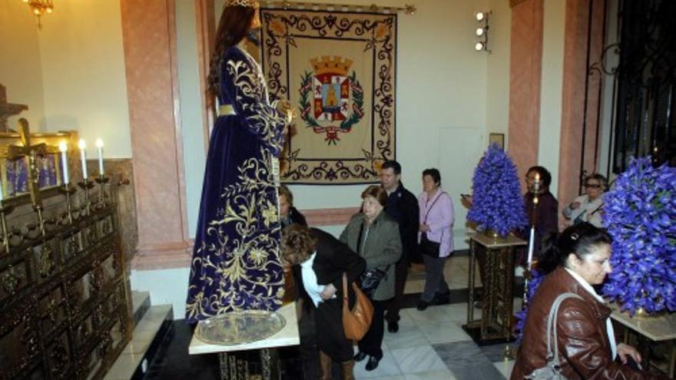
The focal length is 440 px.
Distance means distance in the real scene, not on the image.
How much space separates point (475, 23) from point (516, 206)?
3.96 meters

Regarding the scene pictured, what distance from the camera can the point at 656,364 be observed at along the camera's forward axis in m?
3.64

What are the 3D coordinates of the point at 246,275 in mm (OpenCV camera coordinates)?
(-505, 469, 2398)

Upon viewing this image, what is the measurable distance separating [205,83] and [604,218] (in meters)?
3.59

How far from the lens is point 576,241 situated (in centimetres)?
204

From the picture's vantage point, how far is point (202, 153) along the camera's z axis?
14.5ft

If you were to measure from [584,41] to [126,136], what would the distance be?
5.01 metres

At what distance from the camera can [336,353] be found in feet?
10.1

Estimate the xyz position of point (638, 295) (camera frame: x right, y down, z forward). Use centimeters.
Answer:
(159, 56, 230)

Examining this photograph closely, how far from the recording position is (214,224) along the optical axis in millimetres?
2381

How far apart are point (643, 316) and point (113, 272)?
3.66 meters

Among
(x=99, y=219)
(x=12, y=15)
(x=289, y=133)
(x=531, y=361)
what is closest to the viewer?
(x=531, y=361)

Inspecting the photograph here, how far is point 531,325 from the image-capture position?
6.75 ft

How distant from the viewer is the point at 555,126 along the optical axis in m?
5.22

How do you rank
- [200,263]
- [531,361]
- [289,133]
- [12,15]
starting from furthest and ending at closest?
[289,133]
[12,15]
[200,263]
[531,361]

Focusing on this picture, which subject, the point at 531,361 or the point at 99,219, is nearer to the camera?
the point at 531,361

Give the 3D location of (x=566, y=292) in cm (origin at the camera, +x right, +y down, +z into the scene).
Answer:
(102, 46, 196)

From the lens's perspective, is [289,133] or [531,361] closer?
[531,361]

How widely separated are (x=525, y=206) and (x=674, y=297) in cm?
249

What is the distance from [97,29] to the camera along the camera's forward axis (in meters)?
4.11

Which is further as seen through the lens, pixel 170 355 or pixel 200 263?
pixel 170 355

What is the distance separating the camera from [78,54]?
13.5 feet

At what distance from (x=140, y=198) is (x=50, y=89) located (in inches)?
51.6
